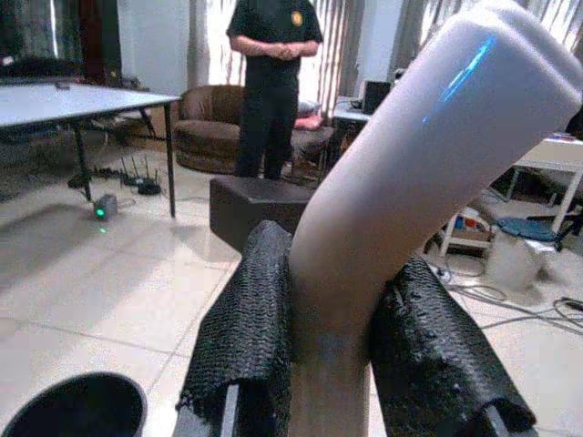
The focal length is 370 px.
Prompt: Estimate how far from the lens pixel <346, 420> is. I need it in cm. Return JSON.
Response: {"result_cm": 8.8}

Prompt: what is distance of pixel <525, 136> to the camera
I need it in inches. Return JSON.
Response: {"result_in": 2.5}

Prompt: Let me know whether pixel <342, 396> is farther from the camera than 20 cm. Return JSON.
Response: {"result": false}

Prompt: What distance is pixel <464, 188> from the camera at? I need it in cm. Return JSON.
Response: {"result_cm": 6.4}

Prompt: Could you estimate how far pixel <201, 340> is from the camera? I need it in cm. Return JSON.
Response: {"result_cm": 6.2}

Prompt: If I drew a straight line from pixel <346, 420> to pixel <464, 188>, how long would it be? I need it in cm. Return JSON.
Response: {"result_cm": 6.1}

